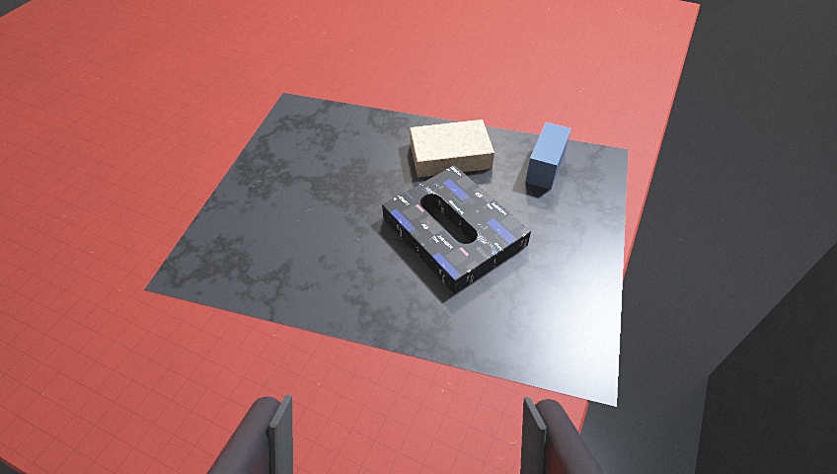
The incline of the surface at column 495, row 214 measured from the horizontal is 0 deg.
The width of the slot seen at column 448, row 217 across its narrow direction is 0.021 m.
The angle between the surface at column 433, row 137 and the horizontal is 0 deg.
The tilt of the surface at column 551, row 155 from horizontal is 0 deg.
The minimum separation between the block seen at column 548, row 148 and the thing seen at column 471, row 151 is 0.036 m.
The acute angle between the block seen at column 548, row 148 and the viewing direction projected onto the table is 24 deg.
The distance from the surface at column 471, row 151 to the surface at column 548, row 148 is 0.074 m.
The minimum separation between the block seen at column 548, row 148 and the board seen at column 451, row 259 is 0.053 m.
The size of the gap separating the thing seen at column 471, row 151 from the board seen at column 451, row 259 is 0.008 m.
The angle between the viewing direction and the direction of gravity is 39 deg.
